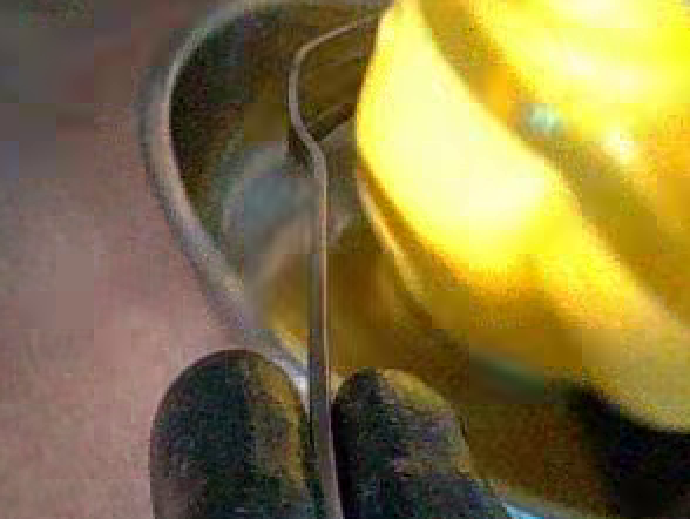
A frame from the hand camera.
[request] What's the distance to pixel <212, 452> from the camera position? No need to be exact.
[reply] Roughly 3 inches
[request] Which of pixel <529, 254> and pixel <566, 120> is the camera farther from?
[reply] Pixel <566, 120>
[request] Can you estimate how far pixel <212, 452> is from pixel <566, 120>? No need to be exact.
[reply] Roughly 6 inches
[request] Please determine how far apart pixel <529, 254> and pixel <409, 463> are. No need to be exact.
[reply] Roughly 4 inches
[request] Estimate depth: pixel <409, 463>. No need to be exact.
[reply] Roughly 3 inches
